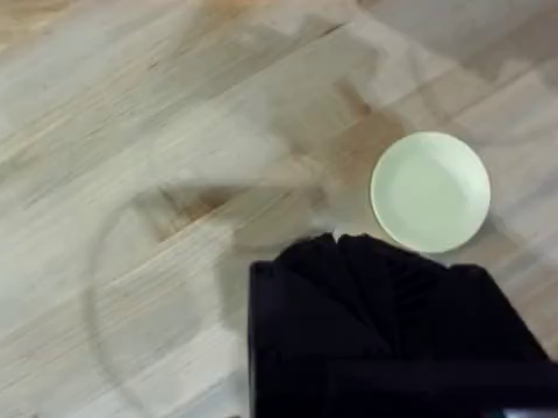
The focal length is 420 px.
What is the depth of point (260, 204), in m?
0.40
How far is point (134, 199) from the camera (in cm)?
39.3
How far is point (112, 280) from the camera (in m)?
0.39
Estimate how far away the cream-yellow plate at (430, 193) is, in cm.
40.2
